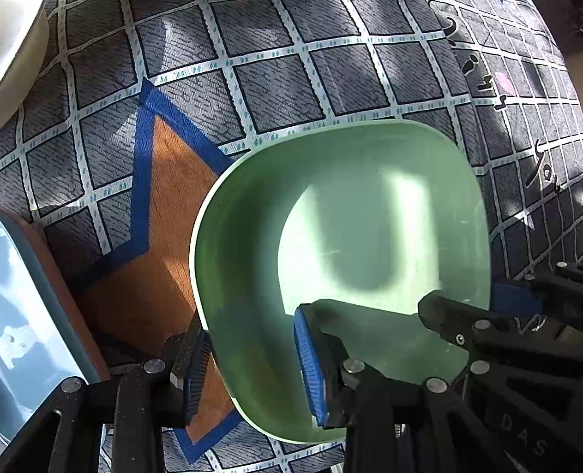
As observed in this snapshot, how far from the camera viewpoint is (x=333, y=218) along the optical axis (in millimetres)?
131

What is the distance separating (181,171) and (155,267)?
0.164 ft

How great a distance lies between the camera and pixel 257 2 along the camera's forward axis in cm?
12.1

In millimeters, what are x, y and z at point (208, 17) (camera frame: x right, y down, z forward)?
(-42, -123, 119)

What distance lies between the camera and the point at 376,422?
55 mm

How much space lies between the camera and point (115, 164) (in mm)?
121

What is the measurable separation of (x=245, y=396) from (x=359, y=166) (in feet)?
0.376

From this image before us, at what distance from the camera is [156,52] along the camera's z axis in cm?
11.7

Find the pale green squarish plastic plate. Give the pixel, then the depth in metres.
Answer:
[352, 221], 0.133 metres

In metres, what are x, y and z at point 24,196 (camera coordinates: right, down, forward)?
(-0.155, -0.025, 0.110)

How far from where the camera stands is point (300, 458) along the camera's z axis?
0.506 feet

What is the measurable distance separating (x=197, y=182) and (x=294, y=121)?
5.6cm

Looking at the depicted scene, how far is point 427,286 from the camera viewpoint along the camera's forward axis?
13.6 centimetres

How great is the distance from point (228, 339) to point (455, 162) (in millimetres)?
130

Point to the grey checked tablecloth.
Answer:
[284,79]

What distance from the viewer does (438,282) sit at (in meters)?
0.134
